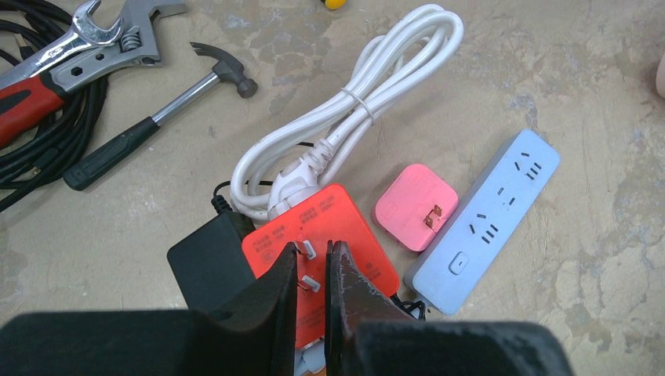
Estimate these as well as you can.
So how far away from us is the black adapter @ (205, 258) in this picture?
17.5 cm
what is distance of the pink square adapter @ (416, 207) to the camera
27.8 cm
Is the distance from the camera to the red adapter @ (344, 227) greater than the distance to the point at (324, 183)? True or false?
false
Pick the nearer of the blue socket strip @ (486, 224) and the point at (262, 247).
the point at (262, 247)
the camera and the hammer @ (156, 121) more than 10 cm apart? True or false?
true
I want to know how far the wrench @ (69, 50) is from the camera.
26.7 cm
